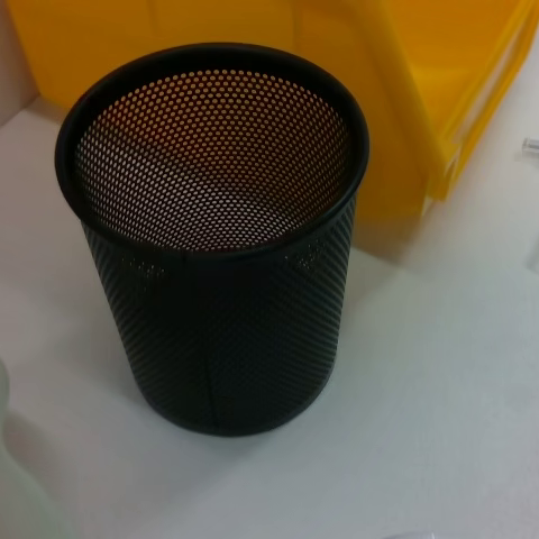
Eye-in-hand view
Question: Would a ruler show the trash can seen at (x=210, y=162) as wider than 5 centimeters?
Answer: Yep.

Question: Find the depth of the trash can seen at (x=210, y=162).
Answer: 23.8 centimeters.

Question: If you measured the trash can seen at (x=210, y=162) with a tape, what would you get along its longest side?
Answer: 12.7 centimeters.

